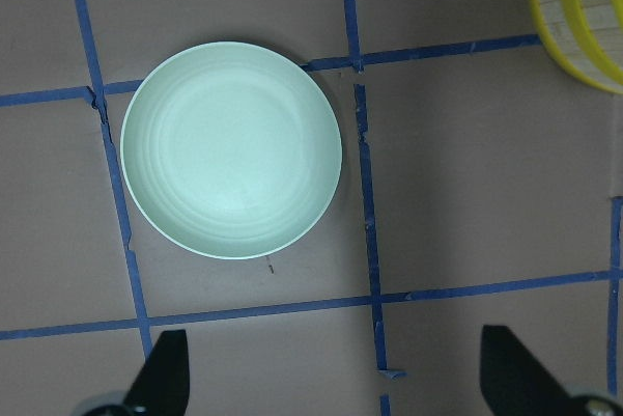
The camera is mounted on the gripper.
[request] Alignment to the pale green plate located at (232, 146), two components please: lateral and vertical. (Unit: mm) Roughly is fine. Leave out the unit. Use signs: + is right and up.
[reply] [-73, +44]
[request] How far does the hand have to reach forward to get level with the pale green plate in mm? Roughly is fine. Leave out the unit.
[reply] 305
